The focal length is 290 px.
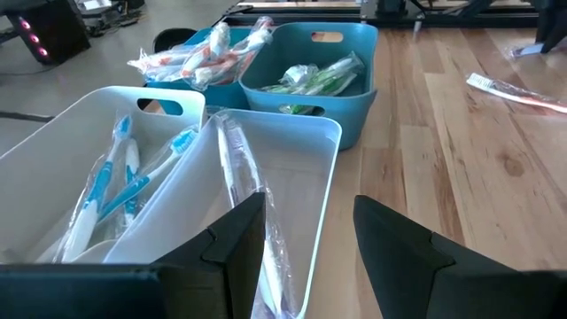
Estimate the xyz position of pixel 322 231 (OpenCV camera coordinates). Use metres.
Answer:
(0.033, 0.061, 0.252)

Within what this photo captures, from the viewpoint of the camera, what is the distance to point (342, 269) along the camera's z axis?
225 millimetres

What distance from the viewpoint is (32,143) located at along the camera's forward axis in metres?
0.25

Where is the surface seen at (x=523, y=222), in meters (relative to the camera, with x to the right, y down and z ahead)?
(0.204, 0.052, 0.244)

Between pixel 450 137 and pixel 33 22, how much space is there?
11.210 feet

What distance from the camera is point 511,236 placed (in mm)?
235

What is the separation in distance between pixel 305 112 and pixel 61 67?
10.889 ft

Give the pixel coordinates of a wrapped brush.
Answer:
(248, 191)

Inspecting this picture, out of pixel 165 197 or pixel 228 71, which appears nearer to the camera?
pixel 165 197

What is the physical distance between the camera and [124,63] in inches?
104.48

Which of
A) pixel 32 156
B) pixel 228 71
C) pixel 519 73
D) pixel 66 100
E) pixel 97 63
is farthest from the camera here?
pixel 97 63

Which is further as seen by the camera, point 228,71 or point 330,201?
point 228,71

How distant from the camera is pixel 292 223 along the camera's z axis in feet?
0.85

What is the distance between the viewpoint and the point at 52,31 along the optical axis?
103.91 inches

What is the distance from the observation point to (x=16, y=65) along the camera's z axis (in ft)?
9.06

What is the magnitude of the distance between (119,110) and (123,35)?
3607 mm

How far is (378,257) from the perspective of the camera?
0.09 meters

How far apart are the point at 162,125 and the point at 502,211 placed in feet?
1.14
